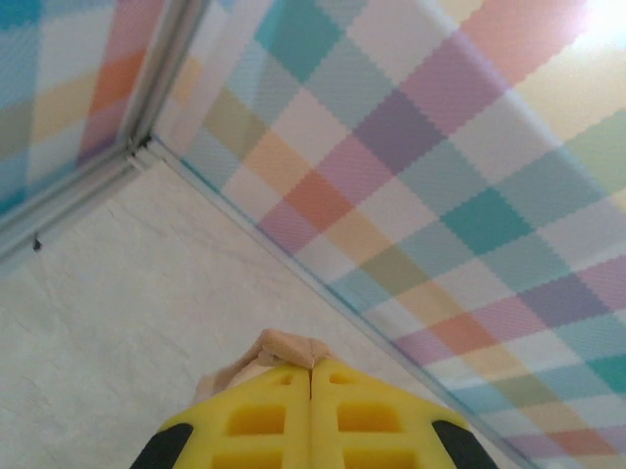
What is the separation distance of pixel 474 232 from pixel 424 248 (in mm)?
79

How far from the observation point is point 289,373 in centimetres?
8.2

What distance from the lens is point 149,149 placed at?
0.646m

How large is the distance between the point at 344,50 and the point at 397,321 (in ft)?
1.578

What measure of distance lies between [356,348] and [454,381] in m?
0.240

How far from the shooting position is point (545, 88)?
0.400 m

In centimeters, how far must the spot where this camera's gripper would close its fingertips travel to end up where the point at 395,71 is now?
43.2

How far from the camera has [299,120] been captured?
0.534 metres

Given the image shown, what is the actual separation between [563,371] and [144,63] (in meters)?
0.811

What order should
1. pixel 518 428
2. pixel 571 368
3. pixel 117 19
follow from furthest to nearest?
pixel 518 428
pixel 571 368
pixel 117 19

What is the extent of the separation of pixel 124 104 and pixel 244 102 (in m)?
0.182

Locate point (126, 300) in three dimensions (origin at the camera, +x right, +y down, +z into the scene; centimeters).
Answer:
(-23.5, 8.4, 49.6)

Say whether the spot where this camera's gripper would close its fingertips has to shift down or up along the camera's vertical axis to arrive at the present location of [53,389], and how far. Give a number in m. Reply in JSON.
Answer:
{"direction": "down", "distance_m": 0.131}

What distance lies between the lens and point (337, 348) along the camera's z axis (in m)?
0.660

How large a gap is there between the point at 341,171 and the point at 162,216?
10.92 inches

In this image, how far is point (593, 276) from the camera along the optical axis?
511mm

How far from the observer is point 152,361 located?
48.2 centimetres

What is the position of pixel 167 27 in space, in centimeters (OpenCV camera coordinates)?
(-17.8, -26.5, 48.4)

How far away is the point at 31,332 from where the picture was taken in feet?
1.388

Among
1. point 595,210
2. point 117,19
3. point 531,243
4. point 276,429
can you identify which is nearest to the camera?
point 276,429

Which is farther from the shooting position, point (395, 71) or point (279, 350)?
point (395, 71)

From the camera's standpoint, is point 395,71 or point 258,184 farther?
point 258,184

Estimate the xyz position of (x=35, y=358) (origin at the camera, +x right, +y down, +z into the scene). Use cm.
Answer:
(-29.7, 13.4, 41.5)

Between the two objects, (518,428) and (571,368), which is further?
(518,428)

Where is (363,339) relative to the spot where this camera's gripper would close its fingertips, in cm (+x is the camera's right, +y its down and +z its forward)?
(10.2, 15.5, 60.9)

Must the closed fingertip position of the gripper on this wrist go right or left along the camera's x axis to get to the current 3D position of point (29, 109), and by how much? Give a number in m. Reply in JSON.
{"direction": "left", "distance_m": 0.284}

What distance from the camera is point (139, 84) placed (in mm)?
554
